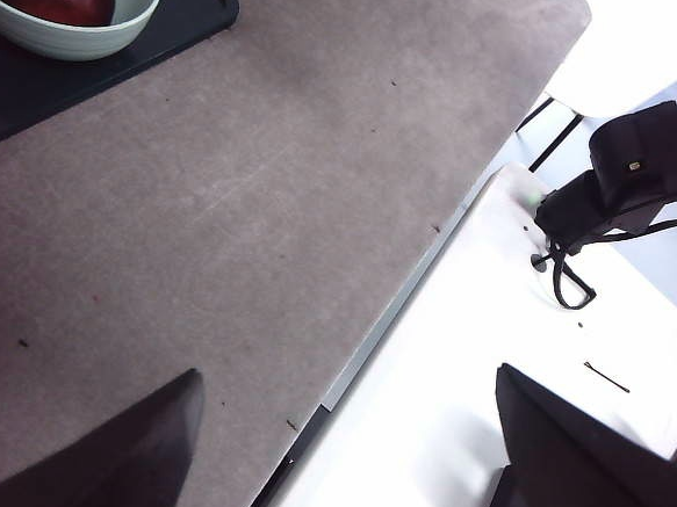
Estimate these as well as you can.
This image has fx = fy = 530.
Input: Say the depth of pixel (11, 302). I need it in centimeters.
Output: 29.2 cm
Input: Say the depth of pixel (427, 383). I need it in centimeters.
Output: 38.4 cm
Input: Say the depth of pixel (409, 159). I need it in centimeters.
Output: 48.4 cm
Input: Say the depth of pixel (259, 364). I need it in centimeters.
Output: 33.9 cm
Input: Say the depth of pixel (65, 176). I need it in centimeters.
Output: 33.5 cm
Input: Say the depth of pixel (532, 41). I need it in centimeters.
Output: 68.4 cm
